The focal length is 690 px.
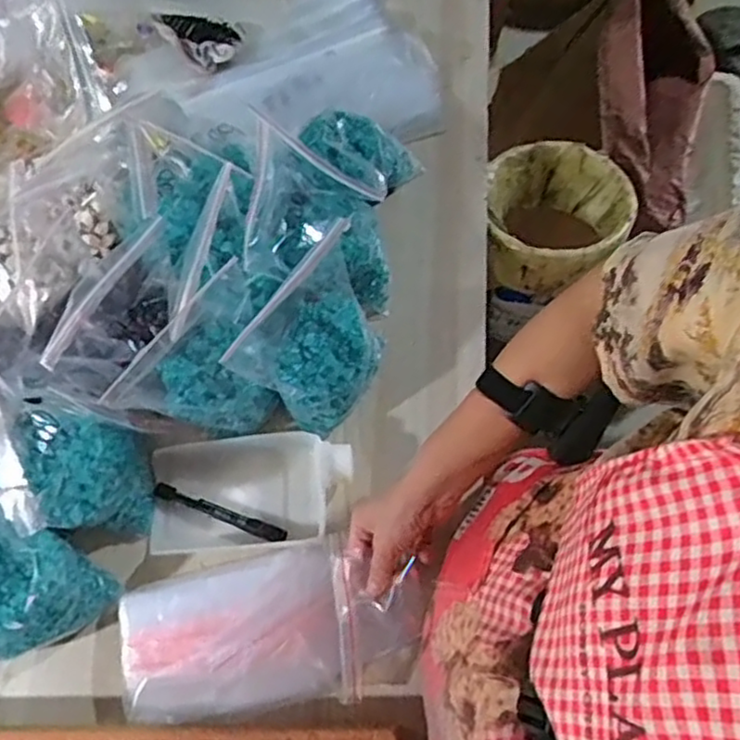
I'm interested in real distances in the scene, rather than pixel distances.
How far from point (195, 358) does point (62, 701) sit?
1.068ft

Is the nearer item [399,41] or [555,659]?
[555,659]

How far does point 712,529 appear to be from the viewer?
264 mm

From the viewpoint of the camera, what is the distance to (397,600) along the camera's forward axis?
1.993ft

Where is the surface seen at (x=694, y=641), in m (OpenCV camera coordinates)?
(0.118, 0.099, 0.251)

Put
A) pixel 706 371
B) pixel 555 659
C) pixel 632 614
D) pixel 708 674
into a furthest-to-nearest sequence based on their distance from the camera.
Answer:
pixel 706 371
pixel 555 659
pixel 632 614
pixel 708 674

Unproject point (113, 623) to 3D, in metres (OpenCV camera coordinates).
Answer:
(-0.237, 0.234, 0.638)

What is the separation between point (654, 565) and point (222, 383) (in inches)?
17.05

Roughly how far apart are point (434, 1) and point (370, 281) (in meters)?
0.393

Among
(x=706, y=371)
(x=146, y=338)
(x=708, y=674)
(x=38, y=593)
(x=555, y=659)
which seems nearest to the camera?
(x=708, y=674)

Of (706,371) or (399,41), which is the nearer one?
(706,371)

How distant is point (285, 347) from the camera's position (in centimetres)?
62.8

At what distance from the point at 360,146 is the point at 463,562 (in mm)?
416

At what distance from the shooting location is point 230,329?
0.641 metres

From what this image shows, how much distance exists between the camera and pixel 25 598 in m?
0.578

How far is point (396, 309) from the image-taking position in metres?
0.724

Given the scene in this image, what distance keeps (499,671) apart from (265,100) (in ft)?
2.137

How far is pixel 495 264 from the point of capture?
2.690 ft

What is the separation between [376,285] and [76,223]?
30.0 cm

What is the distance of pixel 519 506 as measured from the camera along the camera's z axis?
1.635ft

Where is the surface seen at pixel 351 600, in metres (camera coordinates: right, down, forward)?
(-0.016, 0.199, 0.596)

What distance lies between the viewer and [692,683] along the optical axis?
24.7 cm

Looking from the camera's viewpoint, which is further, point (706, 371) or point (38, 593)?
point (38, 593)
